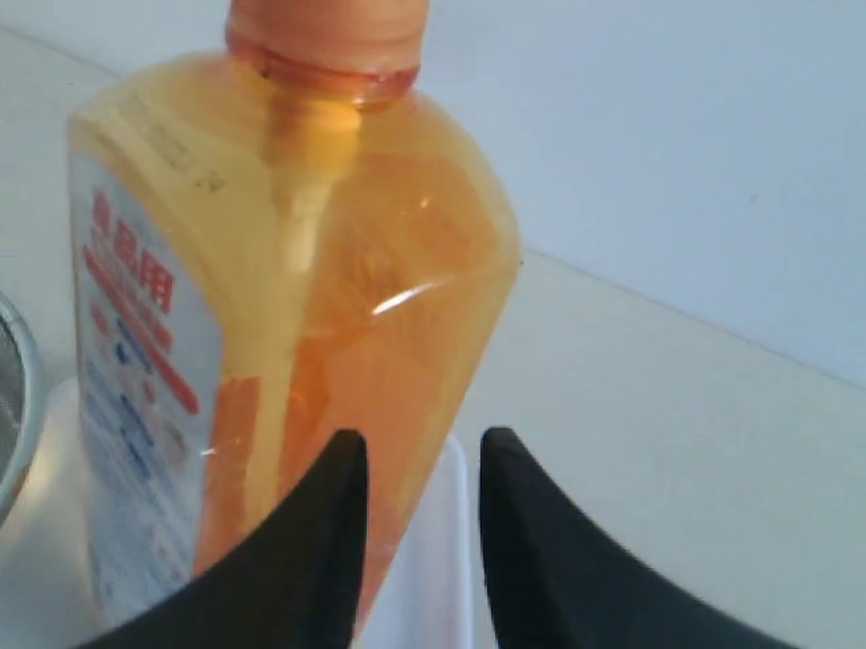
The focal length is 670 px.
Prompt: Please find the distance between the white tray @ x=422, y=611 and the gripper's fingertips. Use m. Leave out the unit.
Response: 0.184

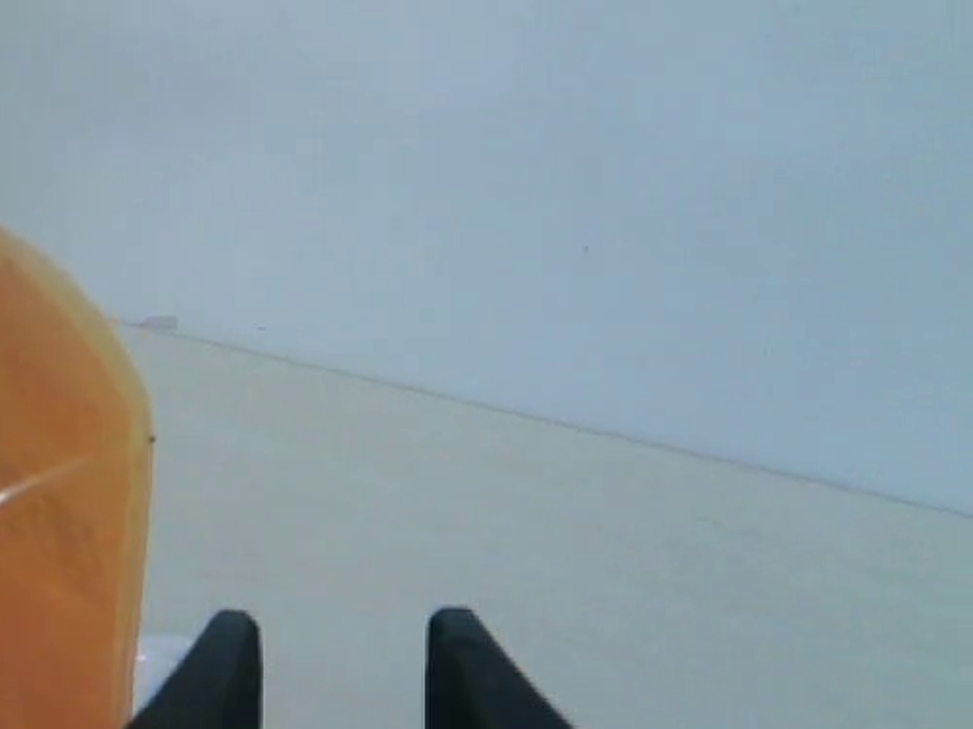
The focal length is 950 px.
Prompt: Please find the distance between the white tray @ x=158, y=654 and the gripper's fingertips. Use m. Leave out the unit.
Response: 0.242

